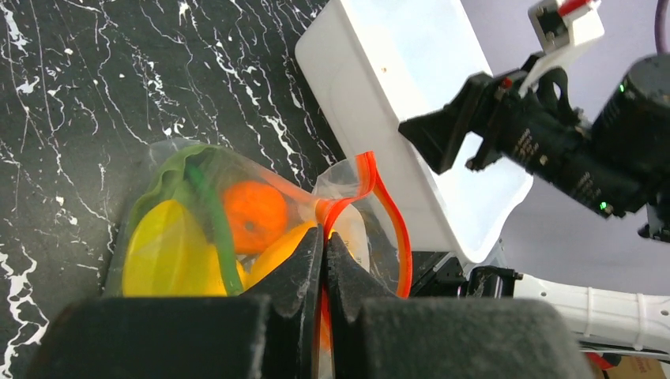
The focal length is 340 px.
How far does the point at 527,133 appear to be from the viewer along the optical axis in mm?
286

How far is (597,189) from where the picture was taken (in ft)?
0.849

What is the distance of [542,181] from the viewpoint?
2.235 ft

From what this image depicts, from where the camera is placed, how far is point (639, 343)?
1.319 ft

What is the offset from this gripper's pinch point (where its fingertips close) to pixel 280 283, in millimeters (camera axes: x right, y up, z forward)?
(-10, -4, -63)

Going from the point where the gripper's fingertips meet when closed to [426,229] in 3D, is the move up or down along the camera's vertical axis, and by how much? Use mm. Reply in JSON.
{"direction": "down", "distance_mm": 33}

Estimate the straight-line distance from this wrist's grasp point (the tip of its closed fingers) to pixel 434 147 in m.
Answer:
0.230

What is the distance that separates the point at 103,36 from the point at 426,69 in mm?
528

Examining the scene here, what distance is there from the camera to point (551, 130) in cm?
27.7

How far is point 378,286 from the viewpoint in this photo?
83 millimetres

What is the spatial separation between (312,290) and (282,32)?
51.7 cm

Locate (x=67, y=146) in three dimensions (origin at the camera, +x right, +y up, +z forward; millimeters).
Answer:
(-250, 44, 323)

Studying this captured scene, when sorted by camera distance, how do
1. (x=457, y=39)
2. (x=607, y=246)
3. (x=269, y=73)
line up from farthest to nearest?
1. (x=607, y=246)
2. (x=457, y=39)
3. (x=269, y=73)

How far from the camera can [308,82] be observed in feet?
1.701

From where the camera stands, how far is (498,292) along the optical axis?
19.24 inches

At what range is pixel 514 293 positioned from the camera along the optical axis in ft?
1.569

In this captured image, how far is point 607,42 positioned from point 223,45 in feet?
1.957

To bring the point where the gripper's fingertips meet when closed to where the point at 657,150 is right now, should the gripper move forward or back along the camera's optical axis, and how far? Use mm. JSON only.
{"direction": "forward", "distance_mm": 69}

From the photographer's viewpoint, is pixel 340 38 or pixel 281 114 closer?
pixel 340 38

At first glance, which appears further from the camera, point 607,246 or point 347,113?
point 607,246

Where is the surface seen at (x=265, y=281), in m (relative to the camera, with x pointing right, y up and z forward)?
(-0.016, -0.023, 0.087)

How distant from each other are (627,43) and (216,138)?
636 mm

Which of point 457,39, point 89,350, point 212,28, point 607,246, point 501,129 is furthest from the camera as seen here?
point 607,246

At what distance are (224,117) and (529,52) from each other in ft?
1.822

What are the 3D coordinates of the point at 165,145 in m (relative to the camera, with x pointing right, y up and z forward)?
(-0.182, 0.053, 0.379)

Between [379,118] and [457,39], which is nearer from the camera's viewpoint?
[379,118]
